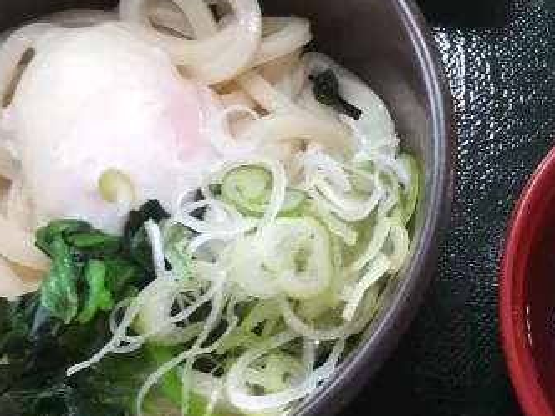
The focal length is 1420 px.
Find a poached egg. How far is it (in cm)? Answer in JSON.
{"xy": [104, 126], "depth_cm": 32.8}
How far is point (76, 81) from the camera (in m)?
0.332
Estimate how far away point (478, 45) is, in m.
0.409
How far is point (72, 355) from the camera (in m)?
0.316
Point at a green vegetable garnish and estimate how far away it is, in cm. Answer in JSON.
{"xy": [59, 343], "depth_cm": 31.2}
